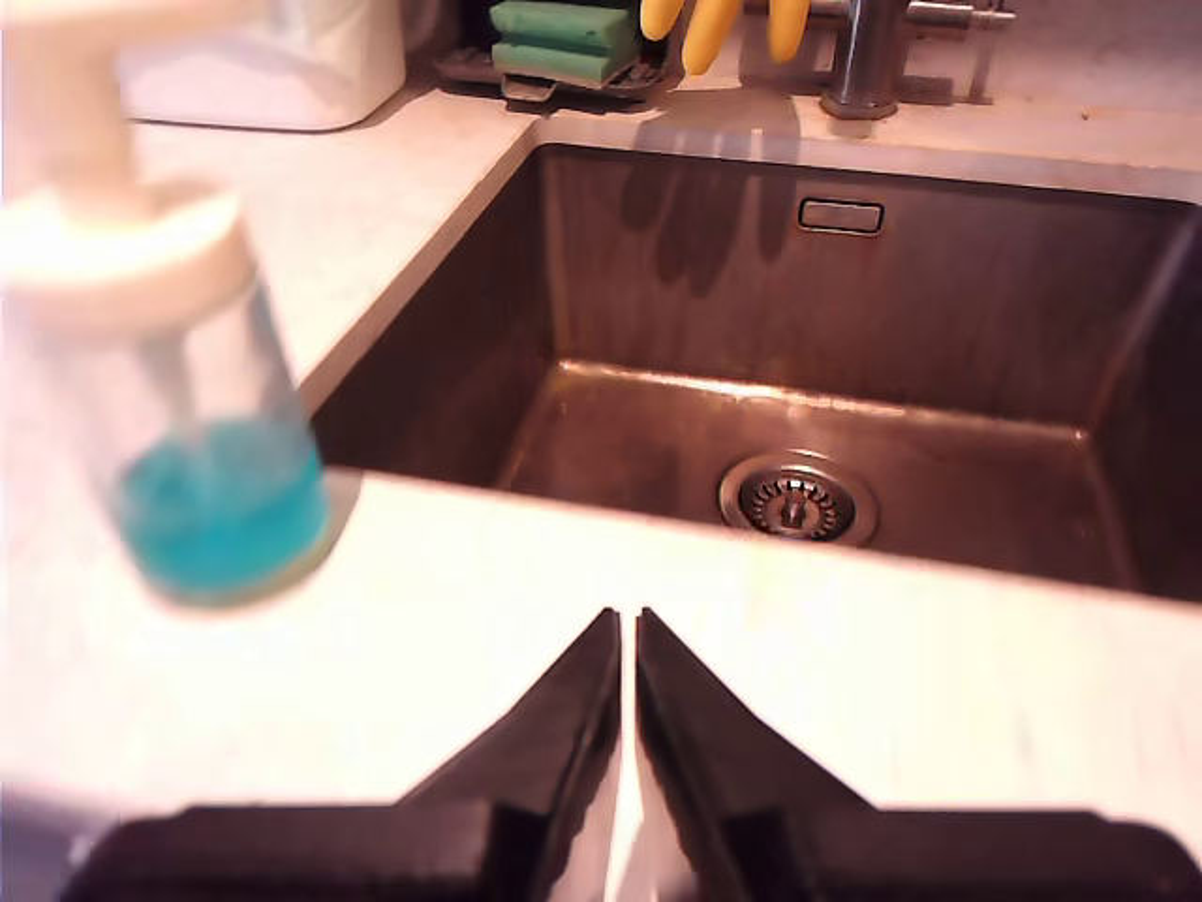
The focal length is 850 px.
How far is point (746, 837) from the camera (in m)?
0.065
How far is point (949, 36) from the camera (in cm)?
64.7
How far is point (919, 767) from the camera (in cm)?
22.7
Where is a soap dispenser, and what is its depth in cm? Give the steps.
Pixel: (132, 277)
Edges: (13, 315), (259, 281)
Apparent size = √((259 − 13)² + (315 − 281)²) = 248 px
Real size ≈ 5.9 cm
Distance = focal length × real size ÷ apparent size = 850 × 5.9 ÷ 248 = 20.2 cm
